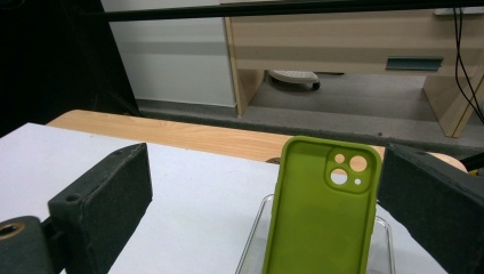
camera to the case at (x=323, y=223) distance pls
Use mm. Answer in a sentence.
From the lens, the case at (x=323, y=223) is about 198 millimeters away.

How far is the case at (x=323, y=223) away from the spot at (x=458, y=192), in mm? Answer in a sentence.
The Euclidean distance from the case at (x=323, y=223) to the spot at (x=458, y=192) measures 145 millimeters.

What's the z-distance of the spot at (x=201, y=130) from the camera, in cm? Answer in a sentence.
The range from the camera to the spot at (x=201, y=130) is 47.8 centimeters.

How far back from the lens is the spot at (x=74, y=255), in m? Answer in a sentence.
The distance from the camera to the spot at (x=74, y=255) is 0.061 meters.

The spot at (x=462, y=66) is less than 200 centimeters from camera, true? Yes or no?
Yes.

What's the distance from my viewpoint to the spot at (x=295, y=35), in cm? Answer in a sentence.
From the lens, the spot at (x=295, y=35) is about 123.5 centimeters away.

